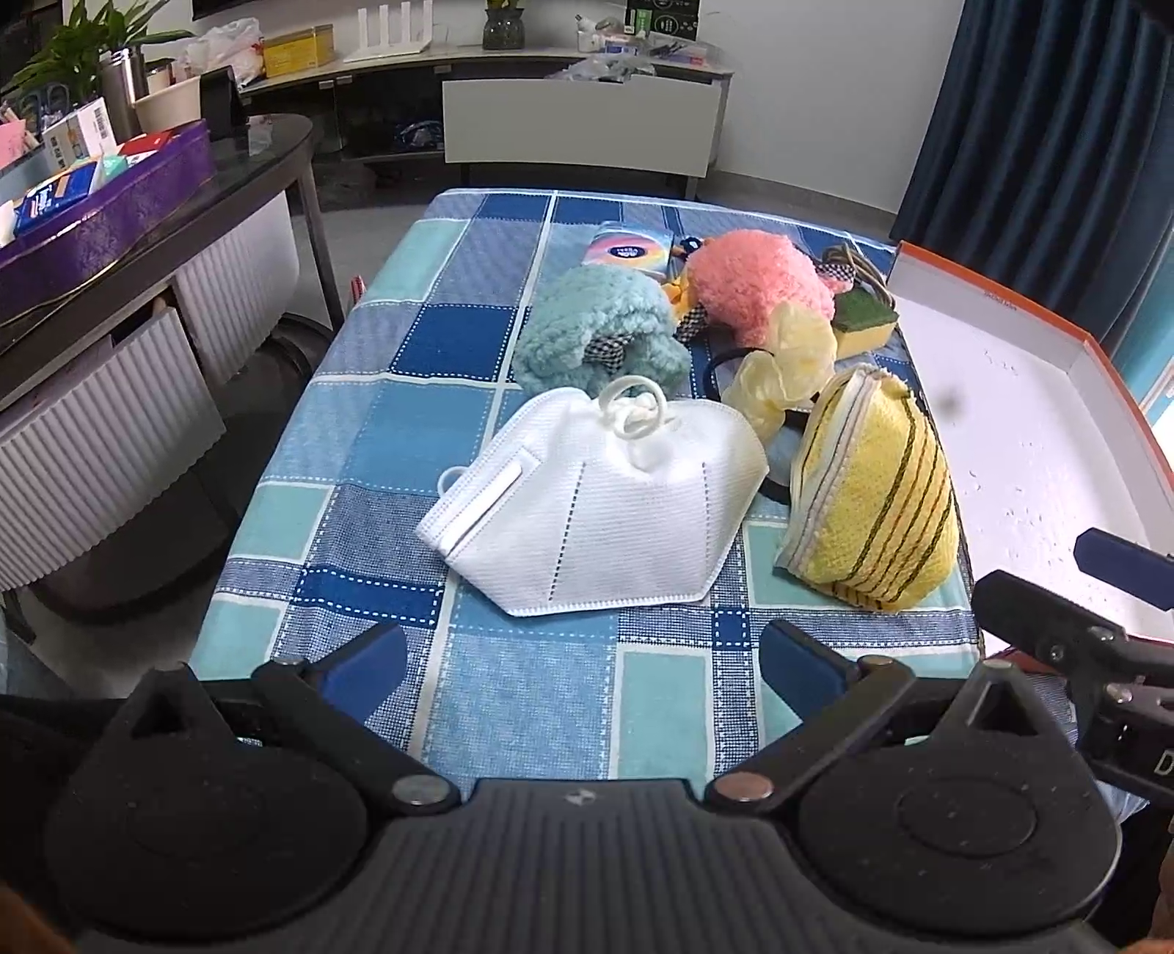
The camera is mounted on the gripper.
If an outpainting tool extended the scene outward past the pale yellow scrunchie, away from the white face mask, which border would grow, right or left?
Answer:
right
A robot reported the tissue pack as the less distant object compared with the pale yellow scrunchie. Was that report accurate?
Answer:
no
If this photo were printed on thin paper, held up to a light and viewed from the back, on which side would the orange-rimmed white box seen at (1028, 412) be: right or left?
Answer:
left
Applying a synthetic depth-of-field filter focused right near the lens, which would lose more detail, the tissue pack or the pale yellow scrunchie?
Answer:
the tissue pack
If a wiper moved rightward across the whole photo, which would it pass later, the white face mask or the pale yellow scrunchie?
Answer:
the pale yellow scrunchie
